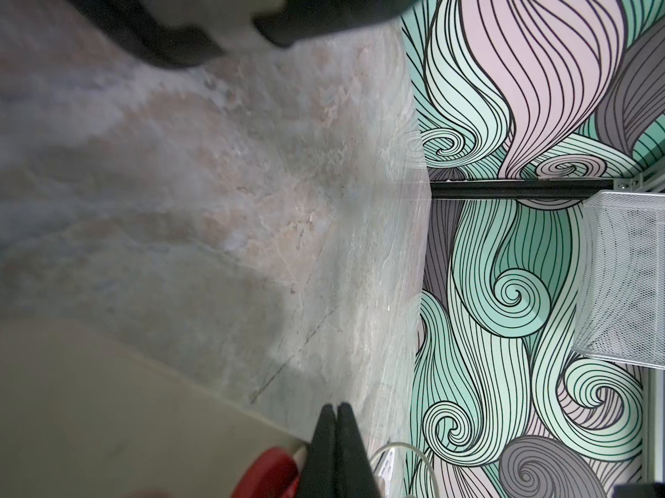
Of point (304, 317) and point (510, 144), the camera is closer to point (304, 317).
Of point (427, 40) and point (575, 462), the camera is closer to point (427, 40).
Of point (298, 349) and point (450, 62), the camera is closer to point (298, 349).
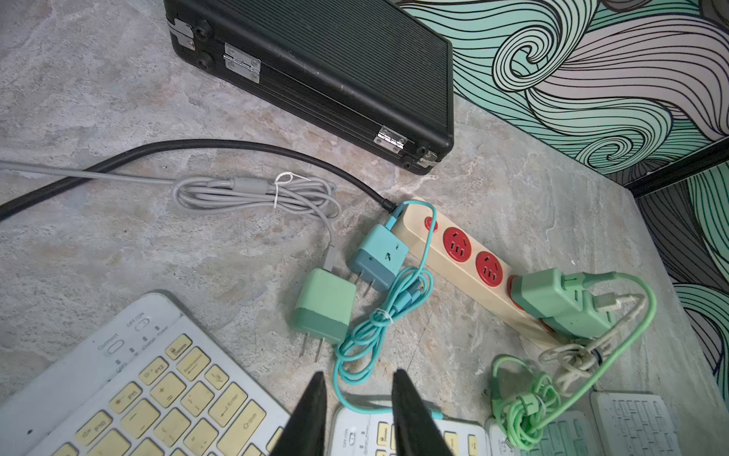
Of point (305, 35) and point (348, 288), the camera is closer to point (348, 288).
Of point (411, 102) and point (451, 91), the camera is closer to point (411, 102).
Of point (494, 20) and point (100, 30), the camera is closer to point (100, 30).
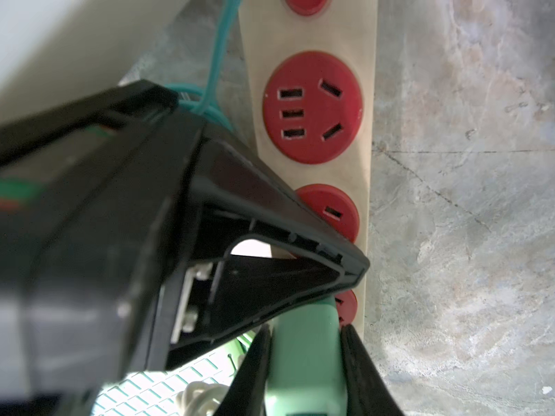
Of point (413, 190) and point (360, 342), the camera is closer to point (360, 342).
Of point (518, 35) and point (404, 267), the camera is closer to point (518, 35).
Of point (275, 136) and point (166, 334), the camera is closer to point (166, 334).
